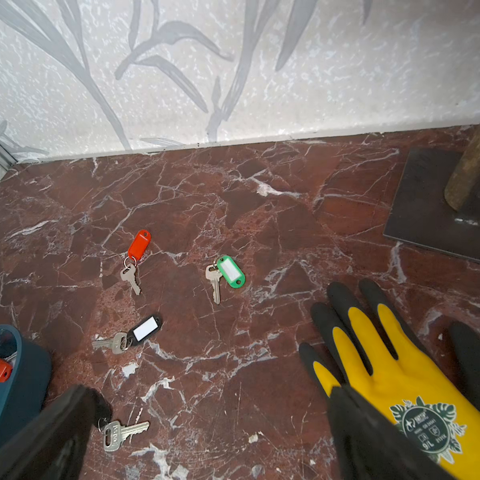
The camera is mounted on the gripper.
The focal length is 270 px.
Q1. Distance of the black tag at [150, 324] from the gripper fingertips?
(A) 760 millimeters (B) 264 millimeters (C) 448 millimeters
A1. B

Q2. If the gripper were to line up with the green-tagged key at [232, 274], would it shift left or right?
(A) left (B) right
A2. B

Q3. How far apart sideways are the gripper tips and the yellow glove at [392, 374], and in what direction?
(A) 153 millimeters right (B) 153 millimeters left
A3. A

Q4. Estimate the gripper-frame move that brings the fingertips to the silver key at [115, 432].
(A) 103 millimeters right, 214 millimeters up and 112 millimeters forward (B) 103 millimeters left, 214 millimeters up and 112 millimeters forward (C) 103 millimeters right, 214 millimeters down and 112 millimeters forward (D) 103 millimeters left, 214 millimeters down and 112 millimeters forward
A4. D

Q5. Check: the red-tagged key at [142, 241] lies to the left of the end effector?
(A) Yes (B) No
A5. A

